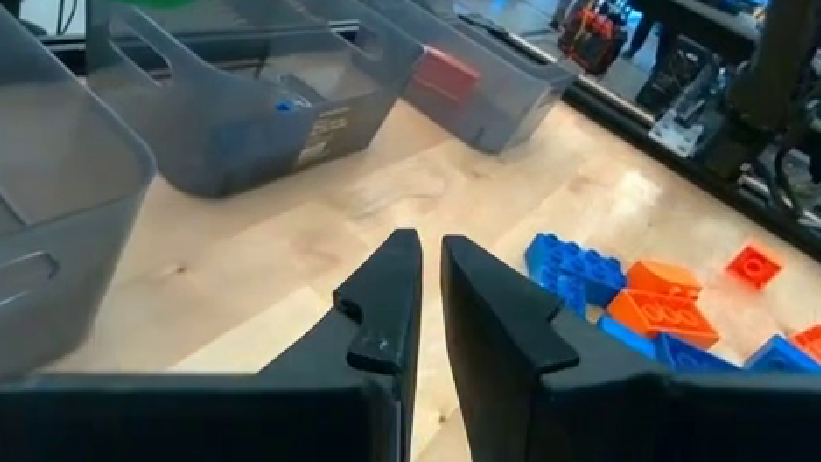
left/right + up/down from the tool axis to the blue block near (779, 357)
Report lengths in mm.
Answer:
Right: 250 millimeters, down: 185 millimeters
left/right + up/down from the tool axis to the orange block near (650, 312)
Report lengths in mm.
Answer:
Right: 162 millimeters, down: 153 millimeters
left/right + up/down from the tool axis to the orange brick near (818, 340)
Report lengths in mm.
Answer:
Right: 309 millimeters, down: 202 millimeters
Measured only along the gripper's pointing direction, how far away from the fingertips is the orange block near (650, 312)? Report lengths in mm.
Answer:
Around 210 millimeters
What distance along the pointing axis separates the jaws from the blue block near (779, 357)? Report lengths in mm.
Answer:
Around 205 millimeters
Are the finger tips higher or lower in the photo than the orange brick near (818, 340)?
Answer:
Higher
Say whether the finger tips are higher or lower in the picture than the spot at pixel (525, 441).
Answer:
Higher
